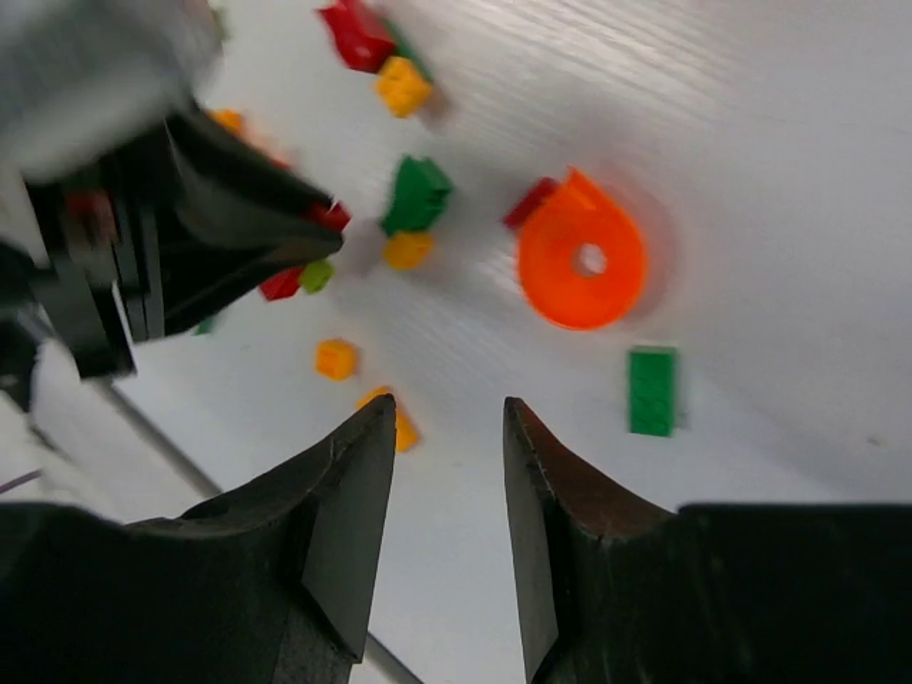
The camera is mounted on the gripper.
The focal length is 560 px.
Does the green brick at (x=650, y=366) need moving right or left to be centred horizontally in the frame?

left

The yellow brick at (x=403, y=89) stays where it is. Does the green brick at (x=650, y=366) need to be moved left or right to reach it?

left

In terms of width, is the green brick at (x=650, y=366) larger than 4 centimetres?

Nope.

Does the yellow brick at (x=403, y=89) measure less than 4 centimetres in width?

Yep.

Looking at the frame, which way is the yellow brick at (x=403, y=89) from the green brick at (x=650, y=366), up or down?

up

